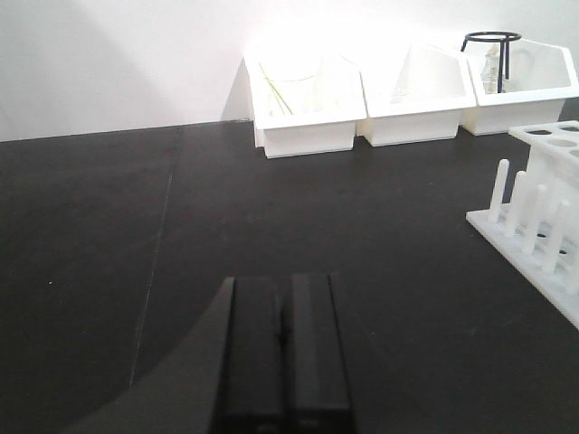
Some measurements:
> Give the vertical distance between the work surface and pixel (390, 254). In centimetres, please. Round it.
about 0 centimeters
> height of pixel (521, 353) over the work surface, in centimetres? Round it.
about 0 centimeters
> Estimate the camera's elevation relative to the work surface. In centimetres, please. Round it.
about 25 centimeters
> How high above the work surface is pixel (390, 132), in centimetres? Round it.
about 2 centimeters
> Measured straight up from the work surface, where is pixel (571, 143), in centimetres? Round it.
about 9 centimeters
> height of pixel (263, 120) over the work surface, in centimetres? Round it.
about 6 centimeters
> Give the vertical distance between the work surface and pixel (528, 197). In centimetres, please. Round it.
about 5 centimeters
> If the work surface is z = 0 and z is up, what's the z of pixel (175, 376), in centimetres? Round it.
about 19 centimeters
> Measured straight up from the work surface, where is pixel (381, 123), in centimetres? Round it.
about 4 centimeters
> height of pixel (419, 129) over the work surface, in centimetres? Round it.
about 2 centimeters
